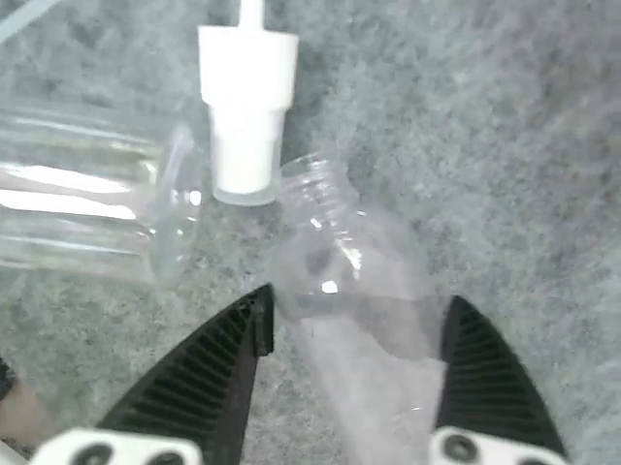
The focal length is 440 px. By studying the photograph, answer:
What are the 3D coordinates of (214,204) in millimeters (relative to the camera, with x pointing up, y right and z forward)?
(9, -31, 131)

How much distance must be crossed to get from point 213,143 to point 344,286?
0.204ft

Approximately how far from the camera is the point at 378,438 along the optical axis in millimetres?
165

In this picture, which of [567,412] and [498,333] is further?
[567,412]

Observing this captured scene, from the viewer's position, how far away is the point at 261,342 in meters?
0.125

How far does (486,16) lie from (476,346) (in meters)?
0.083

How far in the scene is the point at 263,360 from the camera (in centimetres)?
15.5

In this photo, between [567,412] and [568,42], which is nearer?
[568,42]

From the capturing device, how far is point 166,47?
4.45 inches

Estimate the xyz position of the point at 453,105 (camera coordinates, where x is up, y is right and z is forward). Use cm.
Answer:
(3.5, 3.7, 12.0)

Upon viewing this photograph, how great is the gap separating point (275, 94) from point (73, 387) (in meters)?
0.133

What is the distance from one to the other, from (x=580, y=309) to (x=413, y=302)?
58 millimetres

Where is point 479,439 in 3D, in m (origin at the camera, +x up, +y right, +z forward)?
(-0.036, 0.028, 0.078)

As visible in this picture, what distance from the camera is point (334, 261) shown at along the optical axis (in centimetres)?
13.9

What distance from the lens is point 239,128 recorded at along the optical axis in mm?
102

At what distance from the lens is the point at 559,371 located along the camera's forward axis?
0.160 meters

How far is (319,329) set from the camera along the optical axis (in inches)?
5.87

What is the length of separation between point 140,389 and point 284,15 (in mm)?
94

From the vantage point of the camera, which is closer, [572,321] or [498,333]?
[498,333]

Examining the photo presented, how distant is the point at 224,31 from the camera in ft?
0.309

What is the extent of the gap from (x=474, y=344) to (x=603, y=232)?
6.4 centimetres
